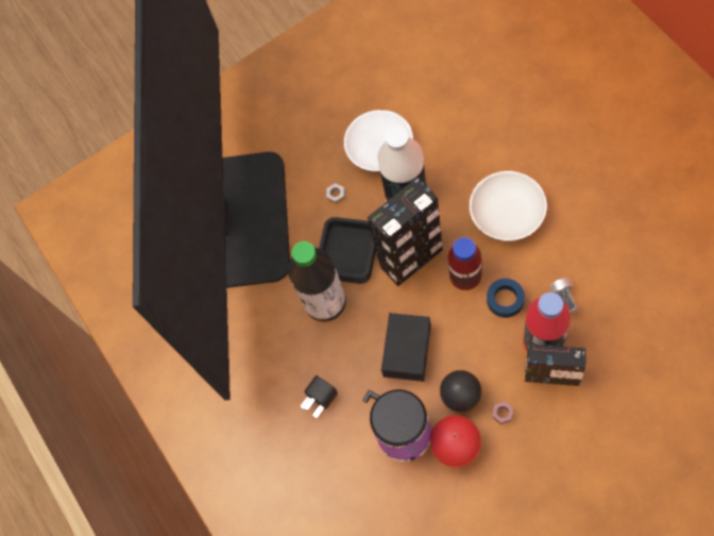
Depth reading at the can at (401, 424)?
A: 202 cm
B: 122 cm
B: 122 cm
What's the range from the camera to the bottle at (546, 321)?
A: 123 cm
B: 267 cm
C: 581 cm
A: 123 cm
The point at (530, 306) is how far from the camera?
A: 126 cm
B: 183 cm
A: 126 cm
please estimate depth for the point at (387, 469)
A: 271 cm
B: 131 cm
B: 131 cm
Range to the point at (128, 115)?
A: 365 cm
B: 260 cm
B: 260 cm
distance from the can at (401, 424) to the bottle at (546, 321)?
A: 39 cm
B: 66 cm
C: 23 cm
C: 23 cm
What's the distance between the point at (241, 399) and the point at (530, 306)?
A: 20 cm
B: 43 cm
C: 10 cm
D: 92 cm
B: 43 cm
